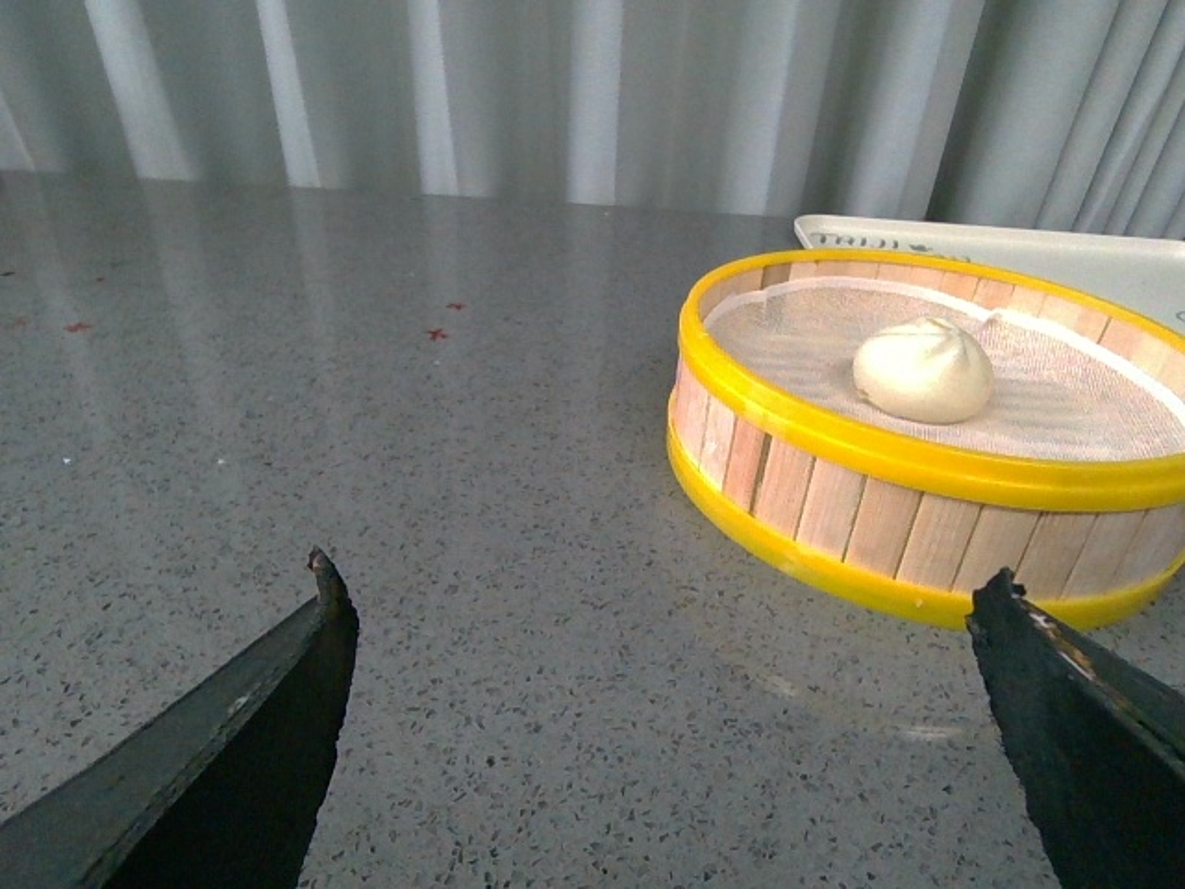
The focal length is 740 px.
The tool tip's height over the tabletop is 107 millimetres.
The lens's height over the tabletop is 178 millimetres.
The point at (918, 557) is 25 millimetres above the tabletop.
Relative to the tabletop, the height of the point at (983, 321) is 42 millimetres.
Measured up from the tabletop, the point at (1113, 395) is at 35 millimetres.
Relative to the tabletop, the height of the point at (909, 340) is 60 millimetres.
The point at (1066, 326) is 51 millimetres above the tabletop.
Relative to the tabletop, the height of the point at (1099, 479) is 62 millimetres.
